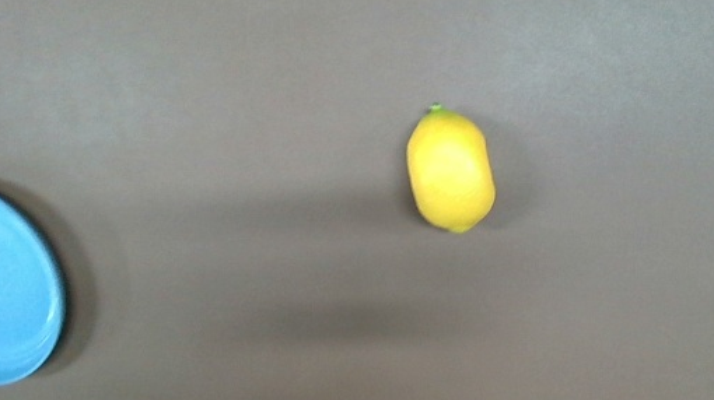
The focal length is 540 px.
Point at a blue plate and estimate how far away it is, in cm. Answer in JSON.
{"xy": [6, 284], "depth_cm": 50.5}
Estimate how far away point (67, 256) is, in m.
0.496
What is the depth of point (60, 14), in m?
0.433
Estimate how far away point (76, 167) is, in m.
0.469
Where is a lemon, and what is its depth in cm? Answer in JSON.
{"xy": [450, 176], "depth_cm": 36.9}
